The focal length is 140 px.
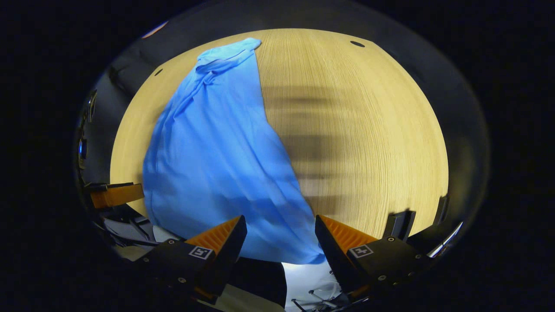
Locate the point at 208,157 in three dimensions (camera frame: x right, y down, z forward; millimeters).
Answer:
(-103, -3, 186)

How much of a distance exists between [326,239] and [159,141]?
31.5 centimetres

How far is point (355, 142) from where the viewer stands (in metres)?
0.173

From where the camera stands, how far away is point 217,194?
0.573ft

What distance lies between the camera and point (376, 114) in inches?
7.00

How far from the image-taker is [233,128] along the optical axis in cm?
19.2

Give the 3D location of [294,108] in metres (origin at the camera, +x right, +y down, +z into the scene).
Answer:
(0.024, -0.088, 0.195)

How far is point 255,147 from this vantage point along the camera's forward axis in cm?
18.4

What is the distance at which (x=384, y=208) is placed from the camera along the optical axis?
5.82 inches

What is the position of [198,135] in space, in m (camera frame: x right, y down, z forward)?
(-0.127, -0.043, 0.194)

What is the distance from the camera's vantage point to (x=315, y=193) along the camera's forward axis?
16.6 centimetres

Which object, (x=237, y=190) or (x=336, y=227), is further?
(x=237, y=190)

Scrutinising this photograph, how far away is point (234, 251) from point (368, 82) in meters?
0.362

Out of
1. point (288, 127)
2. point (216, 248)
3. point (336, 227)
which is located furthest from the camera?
point (288, 127)

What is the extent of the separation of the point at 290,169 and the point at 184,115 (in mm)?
219

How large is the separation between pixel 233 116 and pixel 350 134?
0.176 metres

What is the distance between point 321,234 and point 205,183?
167 mm

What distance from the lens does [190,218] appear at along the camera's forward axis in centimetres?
16.9

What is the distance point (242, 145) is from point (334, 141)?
0.413 ft

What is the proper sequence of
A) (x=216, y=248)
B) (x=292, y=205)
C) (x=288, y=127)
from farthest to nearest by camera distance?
(x=288, y=127), (x=292, y=205), (x=216, y=248)

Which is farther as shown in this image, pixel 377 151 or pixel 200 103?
pixel 200 103

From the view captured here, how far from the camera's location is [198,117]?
201 millimetres

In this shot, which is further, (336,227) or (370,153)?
(370,153)
